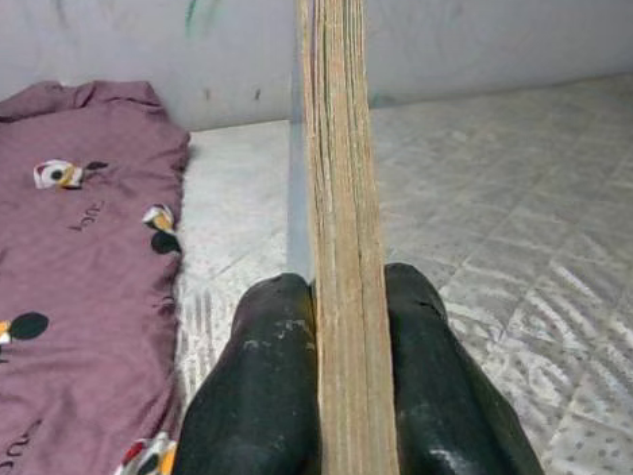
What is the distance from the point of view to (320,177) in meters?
0.083

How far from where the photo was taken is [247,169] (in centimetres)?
109.6

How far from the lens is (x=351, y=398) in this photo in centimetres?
6.3

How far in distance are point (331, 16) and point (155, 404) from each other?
50.9cm

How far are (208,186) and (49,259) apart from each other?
33.2 centimetres

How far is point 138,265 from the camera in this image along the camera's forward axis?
0.764 meters

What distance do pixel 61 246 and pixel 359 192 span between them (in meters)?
0.844

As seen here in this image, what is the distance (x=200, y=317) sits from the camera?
0.695 m

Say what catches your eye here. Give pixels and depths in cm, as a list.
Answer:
- white wall (131, 10): 120.3 cm
- thin wooden board (342, 212): 7.8 cm

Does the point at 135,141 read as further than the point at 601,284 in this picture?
Yes

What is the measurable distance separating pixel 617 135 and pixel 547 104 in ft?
0.749

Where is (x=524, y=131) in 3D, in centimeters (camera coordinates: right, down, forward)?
(43.5, -22.1, 117.7)

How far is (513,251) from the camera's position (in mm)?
779

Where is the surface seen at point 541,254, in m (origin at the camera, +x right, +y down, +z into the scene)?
(0.311, 0.024, 0.768)

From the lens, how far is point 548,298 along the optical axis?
68.0 centimetres

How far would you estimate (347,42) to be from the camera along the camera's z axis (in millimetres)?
99

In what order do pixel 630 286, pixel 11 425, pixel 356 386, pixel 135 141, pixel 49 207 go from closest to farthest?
pixel 356 386, pixel 11 425, pixel 630 286, pixel 49 207, pixel 135 141

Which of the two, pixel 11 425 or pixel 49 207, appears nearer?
pixel 11 425
